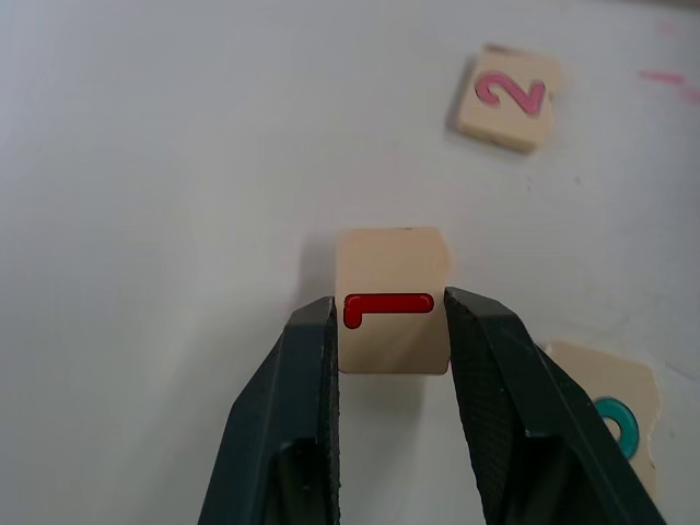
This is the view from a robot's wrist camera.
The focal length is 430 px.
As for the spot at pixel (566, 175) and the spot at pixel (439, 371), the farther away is the spot at pixel (566, 175).
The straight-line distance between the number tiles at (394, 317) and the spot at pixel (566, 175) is 80 millimetres.
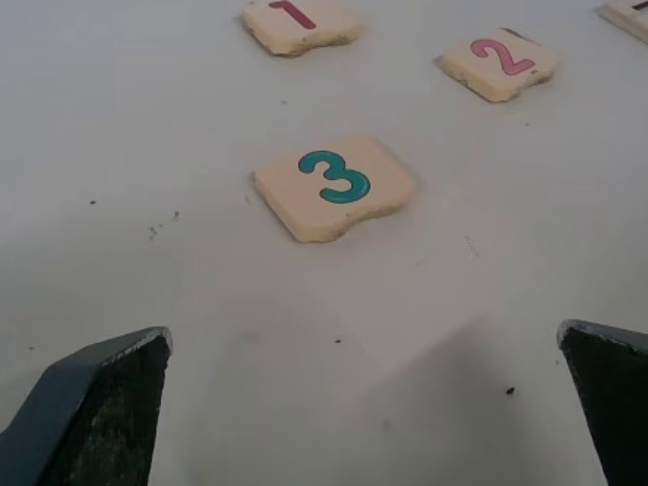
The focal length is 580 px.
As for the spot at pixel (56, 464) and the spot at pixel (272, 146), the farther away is the spot at pixel (272, 146).
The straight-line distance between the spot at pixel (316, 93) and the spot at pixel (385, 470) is 120 millimetres.
